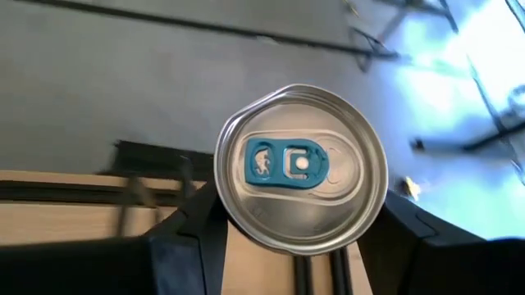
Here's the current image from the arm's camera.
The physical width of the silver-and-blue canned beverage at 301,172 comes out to 5.4 centimeters.
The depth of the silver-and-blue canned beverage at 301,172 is 8.4 centimeters.
